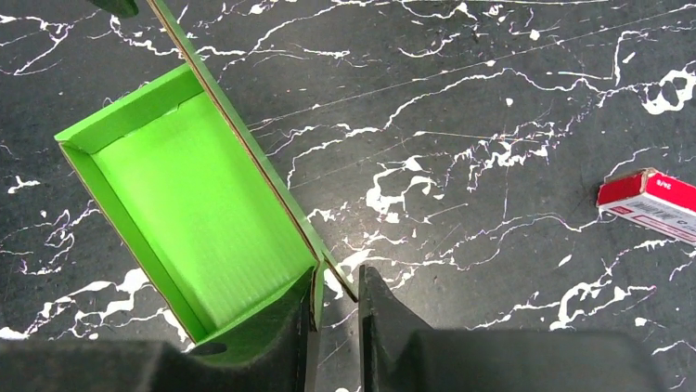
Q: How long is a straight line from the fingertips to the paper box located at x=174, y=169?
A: 0.126 meters
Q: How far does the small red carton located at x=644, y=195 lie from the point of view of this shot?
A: 0.210 meters
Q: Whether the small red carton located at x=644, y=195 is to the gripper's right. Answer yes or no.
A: yes
